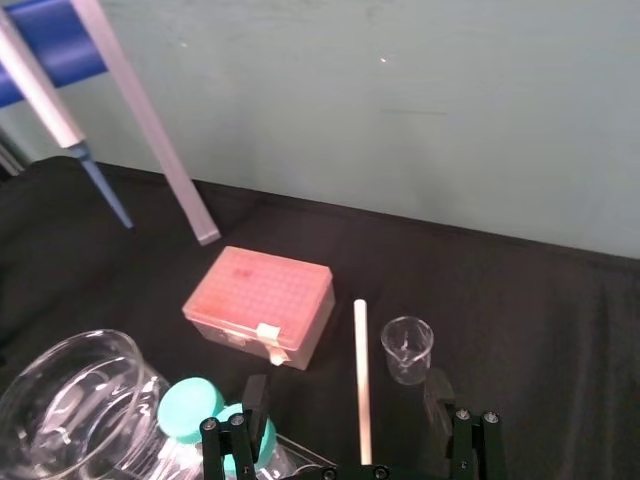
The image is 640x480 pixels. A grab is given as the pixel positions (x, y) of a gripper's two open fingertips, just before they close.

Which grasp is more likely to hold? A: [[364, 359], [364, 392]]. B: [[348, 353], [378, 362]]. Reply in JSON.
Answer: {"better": "B", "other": "too_narrow"}

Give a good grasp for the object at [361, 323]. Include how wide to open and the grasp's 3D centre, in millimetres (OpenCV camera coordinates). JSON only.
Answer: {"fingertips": [[345, 385], [383, 384]], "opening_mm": 30, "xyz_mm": [32, 109, 309]}

